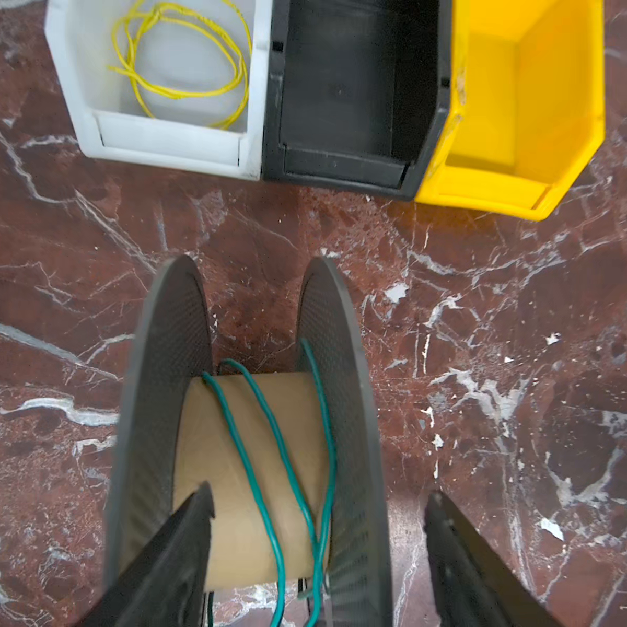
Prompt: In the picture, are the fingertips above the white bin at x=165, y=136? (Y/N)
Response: N

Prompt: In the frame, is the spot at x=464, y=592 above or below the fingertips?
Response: below

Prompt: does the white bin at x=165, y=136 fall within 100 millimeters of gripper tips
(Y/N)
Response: N

